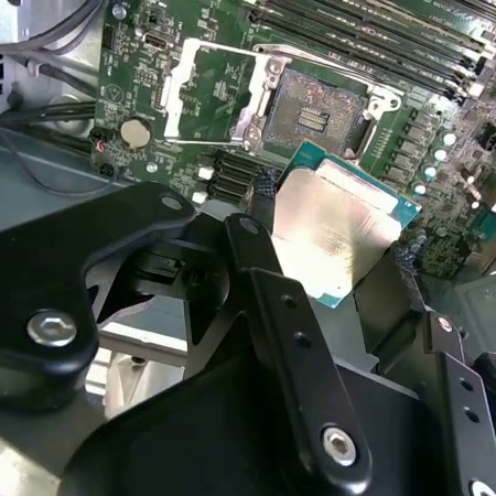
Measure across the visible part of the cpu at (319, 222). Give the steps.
True size ≈ 4.2 cm
Opposite edges: (276, 196), (379, 260)
Size in pixels = √((379 − 276)² + (260 − 196)²) = 121 px
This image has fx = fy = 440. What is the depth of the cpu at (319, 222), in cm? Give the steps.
Distance from the camera = focal length × true size / size in pixels = 440 × 4.2 / 121 = 15.3 cm
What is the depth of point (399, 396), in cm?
8.9
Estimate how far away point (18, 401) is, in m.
0.059
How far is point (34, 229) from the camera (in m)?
0.077
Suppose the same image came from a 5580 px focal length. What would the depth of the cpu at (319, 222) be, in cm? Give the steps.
Distance from the camera = focal length × true size / size in pixels = 5580 × 4.2 / 121 = 193.7 cm
